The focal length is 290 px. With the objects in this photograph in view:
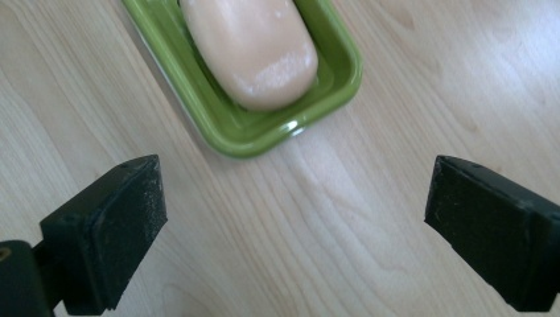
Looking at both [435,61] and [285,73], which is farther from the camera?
[435,61]

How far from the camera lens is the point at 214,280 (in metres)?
0.172

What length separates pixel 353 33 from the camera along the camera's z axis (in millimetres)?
191

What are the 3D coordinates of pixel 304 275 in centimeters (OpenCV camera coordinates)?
(1.5, 7.3, 17.7)

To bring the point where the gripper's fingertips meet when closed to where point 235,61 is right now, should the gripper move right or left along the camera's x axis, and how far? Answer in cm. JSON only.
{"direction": "left", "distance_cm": 3.1}

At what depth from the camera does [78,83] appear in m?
0.167

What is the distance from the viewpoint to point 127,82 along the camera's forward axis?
170 millimetres

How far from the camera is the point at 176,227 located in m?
0.170

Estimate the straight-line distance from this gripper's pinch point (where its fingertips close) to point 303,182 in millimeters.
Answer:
69

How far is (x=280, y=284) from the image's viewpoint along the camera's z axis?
17.6cm

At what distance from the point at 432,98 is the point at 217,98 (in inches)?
5.63

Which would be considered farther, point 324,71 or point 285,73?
point 324,71

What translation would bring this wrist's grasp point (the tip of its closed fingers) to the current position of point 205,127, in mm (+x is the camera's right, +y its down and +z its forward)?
(-45, -22, 29)

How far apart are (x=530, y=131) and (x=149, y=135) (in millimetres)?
255

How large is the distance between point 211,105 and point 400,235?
143 millimetres

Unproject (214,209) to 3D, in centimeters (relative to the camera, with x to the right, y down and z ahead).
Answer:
(-3.9, 3.1, 17.3)

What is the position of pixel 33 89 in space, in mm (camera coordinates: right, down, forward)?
(-142, -40, 164)

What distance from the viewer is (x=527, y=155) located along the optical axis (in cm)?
19.9

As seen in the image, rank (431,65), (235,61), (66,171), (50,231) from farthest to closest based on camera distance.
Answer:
(431,65), (66,171), (235,61), (50,231)

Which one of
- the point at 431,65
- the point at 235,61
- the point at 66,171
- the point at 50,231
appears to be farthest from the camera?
the point at 431,65

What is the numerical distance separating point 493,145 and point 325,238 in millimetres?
134

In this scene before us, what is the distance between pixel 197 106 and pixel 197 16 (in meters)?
0.047

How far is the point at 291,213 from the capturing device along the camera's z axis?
0.586 feet

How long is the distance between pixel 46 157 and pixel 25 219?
3.7 centimetres

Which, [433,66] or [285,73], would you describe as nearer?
[285,73]

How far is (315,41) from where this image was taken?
171 mm

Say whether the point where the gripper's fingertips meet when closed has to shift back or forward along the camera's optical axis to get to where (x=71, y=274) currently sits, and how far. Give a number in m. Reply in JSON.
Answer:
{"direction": "back", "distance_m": 0.053}
